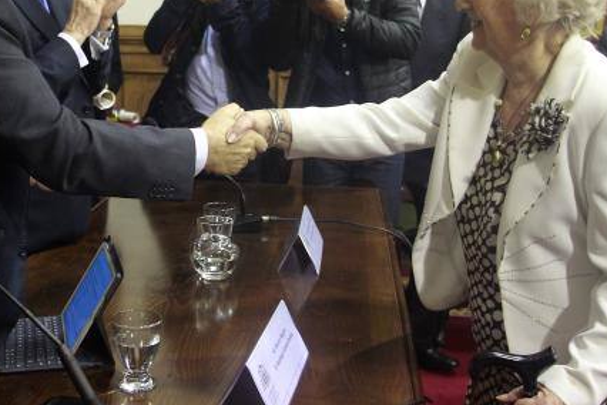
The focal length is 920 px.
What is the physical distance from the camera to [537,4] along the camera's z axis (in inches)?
60.8

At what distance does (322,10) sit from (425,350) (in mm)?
1274

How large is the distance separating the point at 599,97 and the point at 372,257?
696 millimetres

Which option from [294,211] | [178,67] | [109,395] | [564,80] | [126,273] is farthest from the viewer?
[178,67]

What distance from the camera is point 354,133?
1953mm

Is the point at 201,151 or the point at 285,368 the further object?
the point at 201,151

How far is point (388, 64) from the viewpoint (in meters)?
3.11

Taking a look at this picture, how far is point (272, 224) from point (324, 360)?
2.67 feet

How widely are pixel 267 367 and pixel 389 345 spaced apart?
331mm

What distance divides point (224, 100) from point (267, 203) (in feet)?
2.48

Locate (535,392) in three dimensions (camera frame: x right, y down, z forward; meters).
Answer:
(0.33, 0.27, 1.37)

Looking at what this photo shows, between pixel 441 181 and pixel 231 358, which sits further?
pixel 441 181

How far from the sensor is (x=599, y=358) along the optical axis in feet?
4.56

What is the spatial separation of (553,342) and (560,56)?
468 millimetres

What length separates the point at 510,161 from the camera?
1.60 metres

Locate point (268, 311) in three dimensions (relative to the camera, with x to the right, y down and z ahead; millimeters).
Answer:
(-62, 191, 1641)

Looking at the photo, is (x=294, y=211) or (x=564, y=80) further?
(x=294, y=211)

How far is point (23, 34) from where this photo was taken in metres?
1.40

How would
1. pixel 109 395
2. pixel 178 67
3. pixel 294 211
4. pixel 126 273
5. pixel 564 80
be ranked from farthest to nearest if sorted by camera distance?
pixel 178 67 > pixel 294 211 > pixel 126 273 > pixel 564 80 > pixel 109 395

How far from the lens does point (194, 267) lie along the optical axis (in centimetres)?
184

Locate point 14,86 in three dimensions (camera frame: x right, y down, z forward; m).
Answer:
(-0.43, -0.17, 1.33)

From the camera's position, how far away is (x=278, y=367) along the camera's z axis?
130cm

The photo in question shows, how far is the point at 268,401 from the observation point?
1.21 meters
